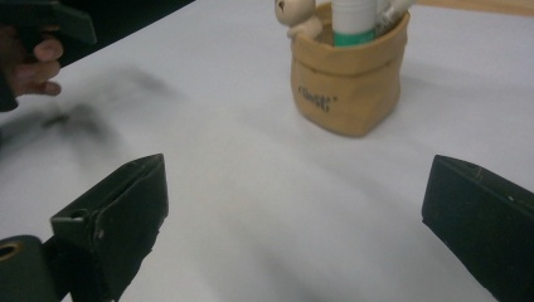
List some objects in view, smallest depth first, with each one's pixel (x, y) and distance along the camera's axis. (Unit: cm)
white green glue stick: [354, 22], 16.3 cm
brown fabric pouch: [349, 89], 17.7 cm

